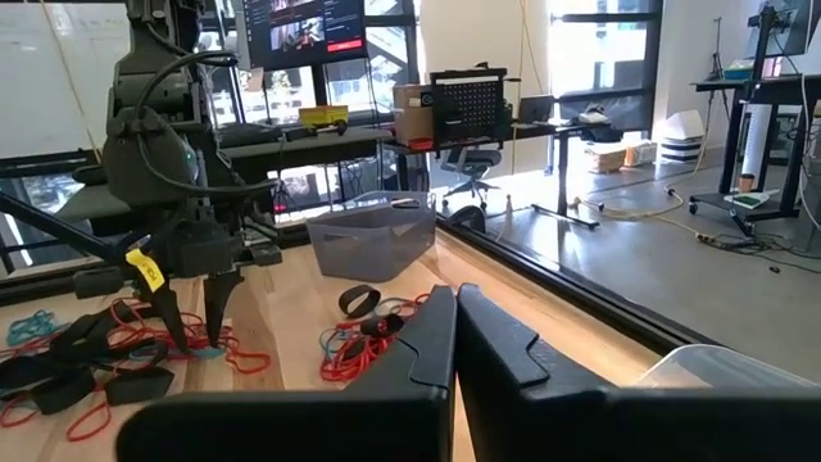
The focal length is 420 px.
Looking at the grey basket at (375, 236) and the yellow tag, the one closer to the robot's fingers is the yellow tag.
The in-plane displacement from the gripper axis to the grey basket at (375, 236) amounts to 6.9 cm to the left and 14.1 cm down.
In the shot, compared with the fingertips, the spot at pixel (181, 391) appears lower.
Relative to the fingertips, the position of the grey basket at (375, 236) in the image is higher.
